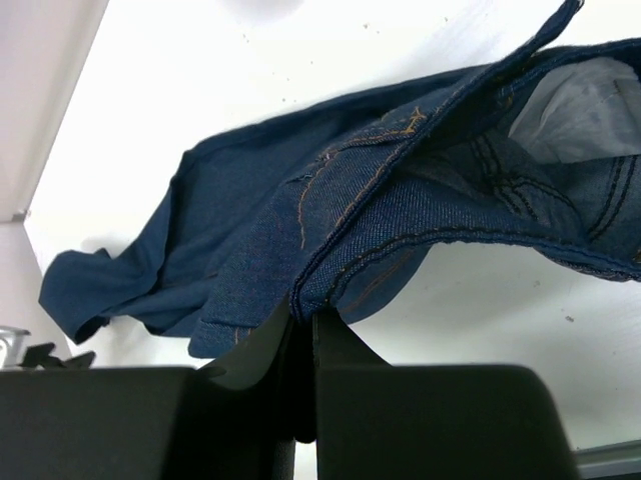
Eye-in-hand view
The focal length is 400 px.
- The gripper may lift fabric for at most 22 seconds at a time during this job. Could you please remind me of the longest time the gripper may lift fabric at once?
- 22 seconds
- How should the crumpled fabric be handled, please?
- Grip an edge and unfold it gently.
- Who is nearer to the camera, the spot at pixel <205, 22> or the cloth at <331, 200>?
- The cloth at <331, 200>.
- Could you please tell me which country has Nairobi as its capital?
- Nairobi is the capital of Kenya.
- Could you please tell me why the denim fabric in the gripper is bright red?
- The denim fabric is actually dark blue, not red.
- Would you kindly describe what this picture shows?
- A black gripper is holding a crumpled piece of dark blue denim with orange-brown stitching above a white surface with a few small specks on it.
